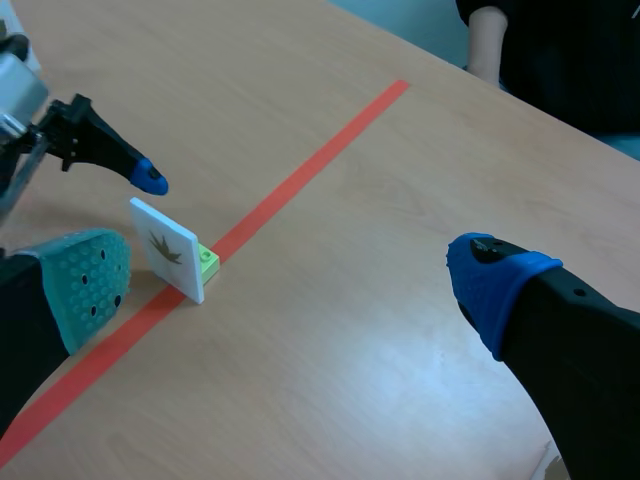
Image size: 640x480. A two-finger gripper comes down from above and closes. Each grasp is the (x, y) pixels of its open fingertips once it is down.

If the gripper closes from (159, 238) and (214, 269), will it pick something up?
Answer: No

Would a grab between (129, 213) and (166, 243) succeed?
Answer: No

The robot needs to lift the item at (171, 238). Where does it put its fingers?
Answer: [[142, 265], [192, 221]]

